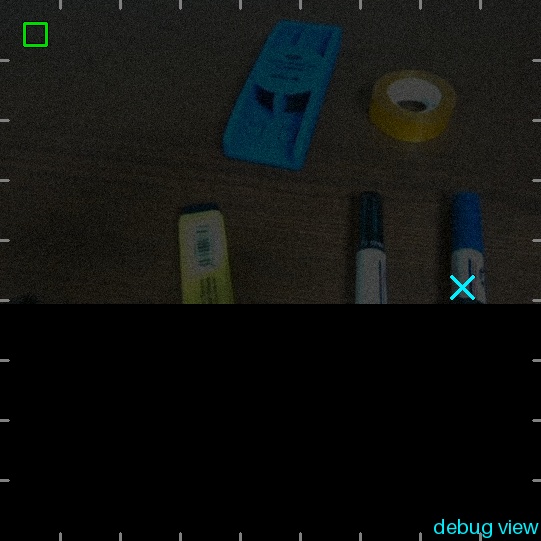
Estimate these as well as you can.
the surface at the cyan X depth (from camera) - 20.8 centimetres
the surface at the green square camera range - 39.7 centimetres
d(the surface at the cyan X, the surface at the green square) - 41.6 centimetres
